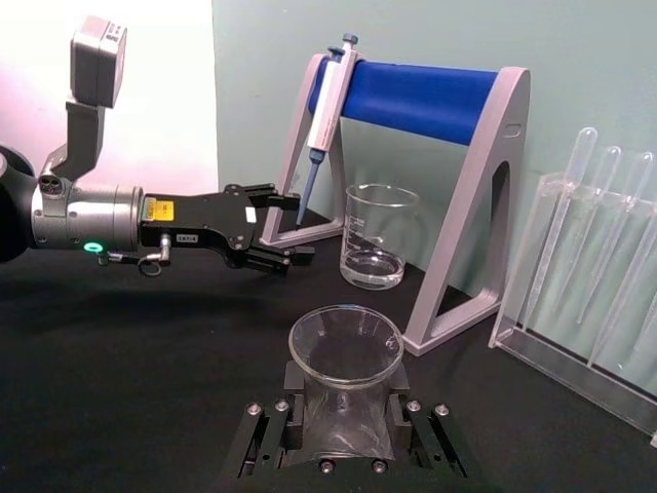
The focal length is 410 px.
From the camera's viewpoint, is the surface at (x=527, y=188) closer in than the surface at (x=375, y=194)? True or false?
Answer:
True
From the camera's viewpoint, is the pipette at (x=320, y=103) closer in than the flask at (x=344, y=354)? True or false?
Answer:
False
From the camera's viewpoint, is the surface at (x=180, y=401) closer in than the surface at (x=406, y=366)? True or false?
Answer:
True
From the camera's viewpoint, is the surface at (x=260, y=167) closer in than the surface at (x=434, y=279)? True or false?
Answer:
False
Along the viewing direction, how far away is the surface at (x=341, y=374) in inches? Leave out the unit.
Answer:
6.6
Roughly how far is the flask at (x=344, y=354) from the pipette at (x=320, y=103) in the actual scene in inches? Leave out the unit.
Answer:
15.3
So how far is the surface at (x=180, y=401) from the surface at (x=527, y=188) in inches? Leave out the unit.
Answer:
16.1
